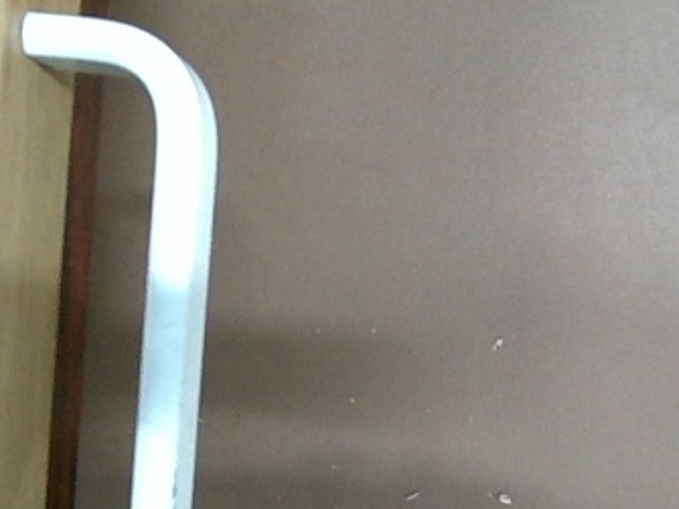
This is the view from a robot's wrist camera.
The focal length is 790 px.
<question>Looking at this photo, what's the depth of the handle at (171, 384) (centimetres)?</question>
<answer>Around 13.5 centimetres.</answer>
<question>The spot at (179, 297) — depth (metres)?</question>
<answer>Around 0.134 metres.</answer>
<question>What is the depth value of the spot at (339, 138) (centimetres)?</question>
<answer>Around 28.0 centimetres.</answer>
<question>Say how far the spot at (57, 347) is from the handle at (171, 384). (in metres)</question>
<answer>Around 0.036 metres.</answer>
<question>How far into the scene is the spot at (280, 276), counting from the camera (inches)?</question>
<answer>Around 11.2 inches.</answer>
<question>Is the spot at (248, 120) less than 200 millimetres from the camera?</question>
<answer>Nope.</answer>
